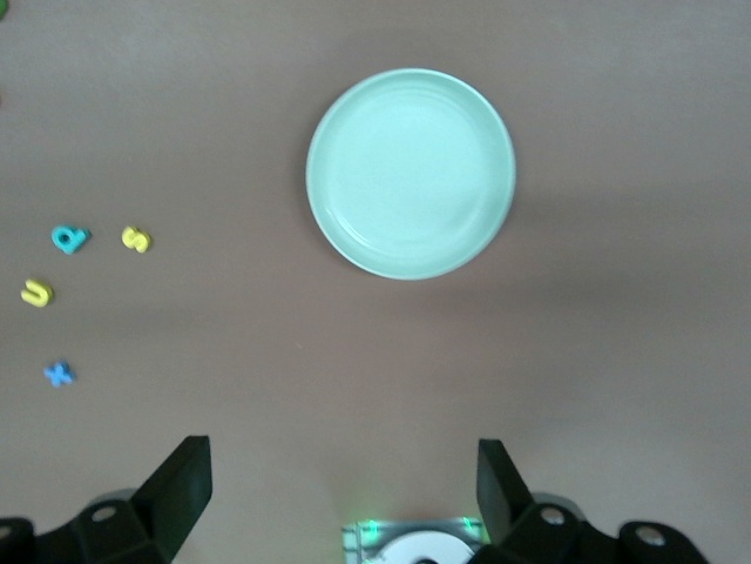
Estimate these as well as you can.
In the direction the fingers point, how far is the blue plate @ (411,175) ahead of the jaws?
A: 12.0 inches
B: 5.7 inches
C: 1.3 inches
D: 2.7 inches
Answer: A
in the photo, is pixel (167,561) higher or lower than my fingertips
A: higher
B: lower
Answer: B
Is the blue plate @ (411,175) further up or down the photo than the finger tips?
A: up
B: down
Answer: A
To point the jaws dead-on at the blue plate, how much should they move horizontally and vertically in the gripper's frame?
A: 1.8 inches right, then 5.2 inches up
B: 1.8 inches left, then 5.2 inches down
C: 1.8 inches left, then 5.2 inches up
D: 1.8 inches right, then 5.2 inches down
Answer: A
